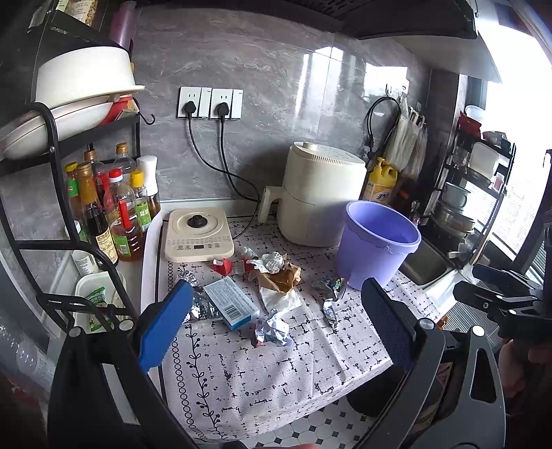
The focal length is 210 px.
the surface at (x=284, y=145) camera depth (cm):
64
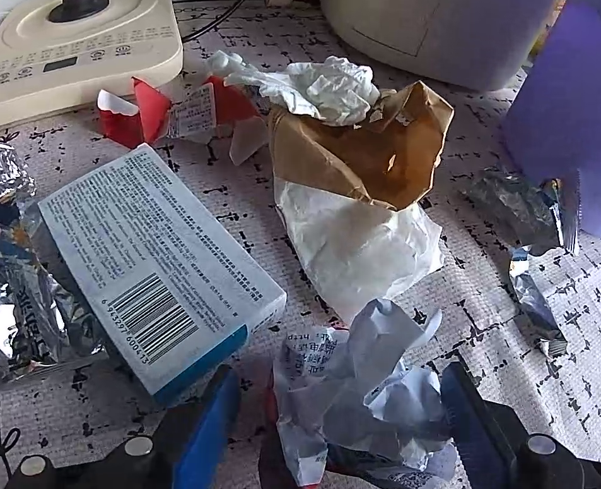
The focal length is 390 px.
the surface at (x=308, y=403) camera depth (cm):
10
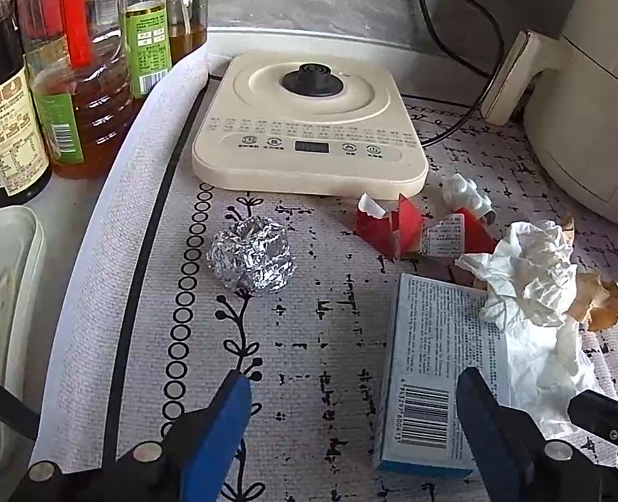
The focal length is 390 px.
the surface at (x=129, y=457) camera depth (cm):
7
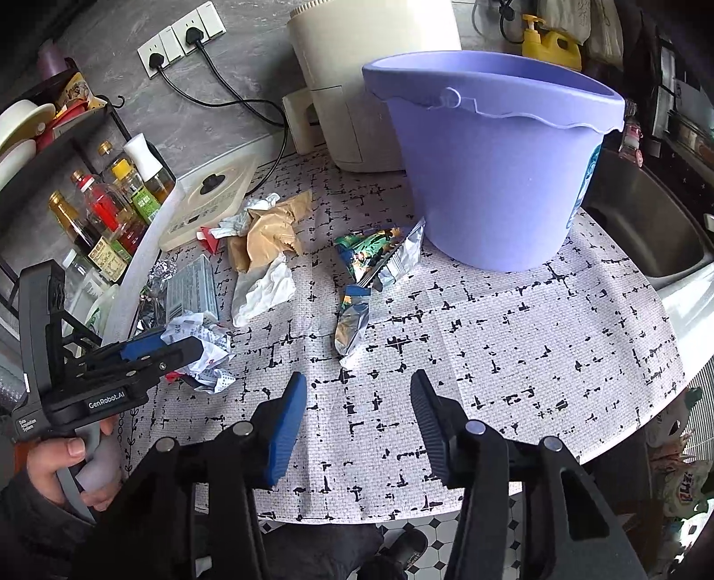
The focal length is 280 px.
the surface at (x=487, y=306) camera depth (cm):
20
